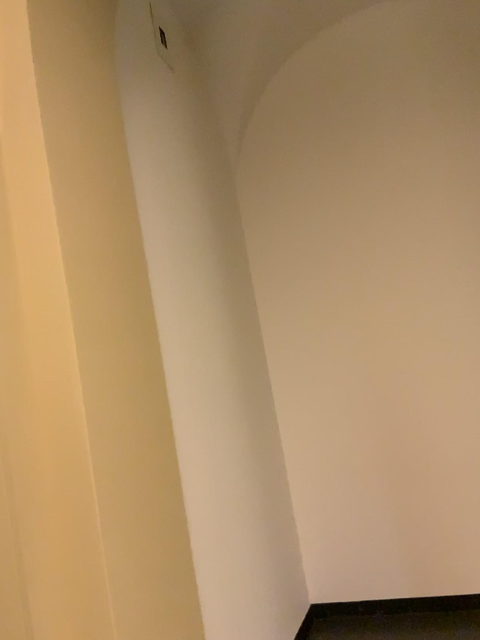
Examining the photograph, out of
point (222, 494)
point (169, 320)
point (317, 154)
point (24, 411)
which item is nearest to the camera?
point (24, 411)

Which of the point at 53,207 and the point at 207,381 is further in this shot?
the point at 207,381

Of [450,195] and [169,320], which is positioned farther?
[450,195]

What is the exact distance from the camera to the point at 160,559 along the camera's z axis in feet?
6.15

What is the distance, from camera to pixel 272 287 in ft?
13.6

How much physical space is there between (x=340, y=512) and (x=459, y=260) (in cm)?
171

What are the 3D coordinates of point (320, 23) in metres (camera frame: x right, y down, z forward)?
(0.52, -1.92, 4.11)

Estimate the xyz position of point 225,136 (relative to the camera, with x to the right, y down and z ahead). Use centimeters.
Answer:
(-9, -119, 410)

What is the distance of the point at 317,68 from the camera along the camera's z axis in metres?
4.14

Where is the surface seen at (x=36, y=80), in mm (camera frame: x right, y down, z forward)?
(-567, -667, 1757)

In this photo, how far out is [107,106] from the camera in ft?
7.07

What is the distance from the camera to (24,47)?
1.76 metres

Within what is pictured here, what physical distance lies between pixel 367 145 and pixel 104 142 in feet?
7.75

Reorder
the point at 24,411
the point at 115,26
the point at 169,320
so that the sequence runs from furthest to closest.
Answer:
the point at 169,320
the point at 115,26
the point at 24,411

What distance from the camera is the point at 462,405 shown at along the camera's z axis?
3780 mm

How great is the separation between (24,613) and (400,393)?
283 centimetres

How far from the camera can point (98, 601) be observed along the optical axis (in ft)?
5.26

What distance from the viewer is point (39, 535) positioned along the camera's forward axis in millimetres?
1563

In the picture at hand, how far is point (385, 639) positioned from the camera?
3454 mm

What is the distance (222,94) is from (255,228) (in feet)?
2.83

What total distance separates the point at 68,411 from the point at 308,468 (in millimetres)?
2631

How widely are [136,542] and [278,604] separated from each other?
194cm

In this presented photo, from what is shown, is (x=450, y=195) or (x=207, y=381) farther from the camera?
(x=450, y=195)
